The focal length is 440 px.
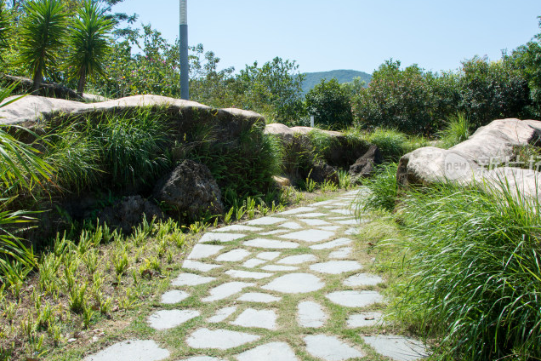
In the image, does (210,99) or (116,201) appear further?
(210,99)

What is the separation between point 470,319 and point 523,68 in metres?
15.9

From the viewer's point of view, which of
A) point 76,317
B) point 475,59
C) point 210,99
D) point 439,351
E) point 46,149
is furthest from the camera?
point 210,99

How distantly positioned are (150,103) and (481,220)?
14.5 ft

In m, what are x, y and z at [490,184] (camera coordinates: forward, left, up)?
(2.83, -1.46, -0.03)

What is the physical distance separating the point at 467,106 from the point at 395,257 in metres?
13.3

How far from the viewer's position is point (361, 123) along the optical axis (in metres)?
15.1

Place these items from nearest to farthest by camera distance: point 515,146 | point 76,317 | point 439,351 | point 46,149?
point 439,351 → point 76,317 → point 46,149 → point 515,146

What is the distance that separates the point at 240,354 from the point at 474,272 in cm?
132

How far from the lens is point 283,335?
8.62 feet

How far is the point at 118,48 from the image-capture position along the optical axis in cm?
1451

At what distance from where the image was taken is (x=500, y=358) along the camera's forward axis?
2024mm

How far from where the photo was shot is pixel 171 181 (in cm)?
522

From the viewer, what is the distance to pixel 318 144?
913 cm

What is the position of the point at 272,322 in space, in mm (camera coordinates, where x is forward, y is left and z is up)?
(2837, -16, -907)

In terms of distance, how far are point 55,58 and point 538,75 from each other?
1442cm

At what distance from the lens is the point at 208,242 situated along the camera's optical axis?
15.2 feet

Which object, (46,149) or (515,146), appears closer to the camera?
(46,149)

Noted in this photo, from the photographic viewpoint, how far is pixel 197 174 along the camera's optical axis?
215 inches

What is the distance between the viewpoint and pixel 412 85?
45.7ft

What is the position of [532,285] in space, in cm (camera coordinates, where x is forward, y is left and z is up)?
(207, -127, -51)

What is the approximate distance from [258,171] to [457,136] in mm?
5004
